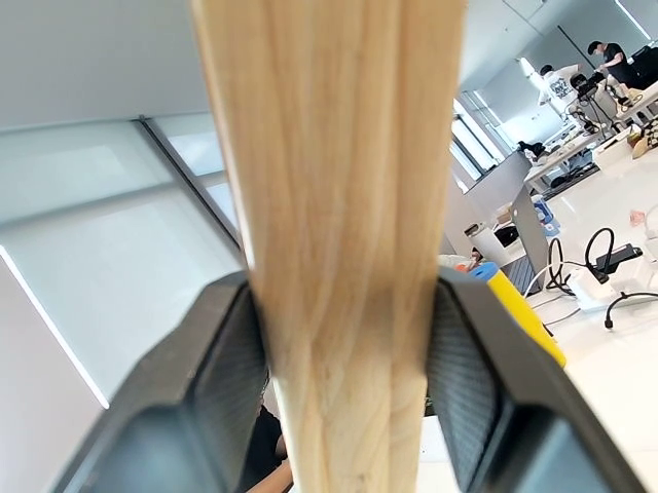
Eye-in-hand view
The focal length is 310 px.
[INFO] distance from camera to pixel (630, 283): 56.0 cm
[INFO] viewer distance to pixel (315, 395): 8.3 cm
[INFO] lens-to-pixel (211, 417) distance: 5.9 cm
